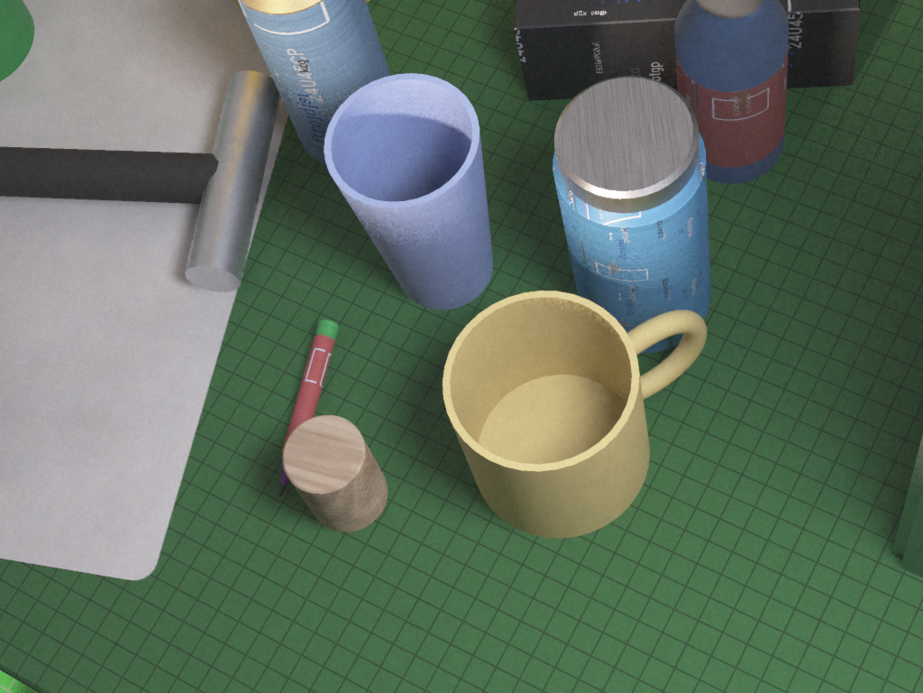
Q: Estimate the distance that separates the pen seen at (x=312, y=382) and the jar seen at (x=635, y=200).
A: Approximately 7.9 inches
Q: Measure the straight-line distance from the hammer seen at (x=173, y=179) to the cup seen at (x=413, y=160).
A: Approximately 5.2 inches
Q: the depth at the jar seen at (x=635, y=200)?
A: Approximately 24.2 inches
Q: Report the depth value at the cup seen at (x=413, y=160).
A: Approximately 28.9 inches
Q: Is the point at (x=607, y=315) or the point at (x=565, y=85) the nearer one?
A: The point at (x=607, y=315)
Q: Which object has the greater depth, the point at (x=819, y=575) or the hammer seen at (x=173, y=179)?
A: The hammer seen at (x=173, y=179)
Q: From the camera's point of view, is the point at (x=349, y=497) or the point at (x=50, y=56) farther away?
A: The point at (x=50, y=56)
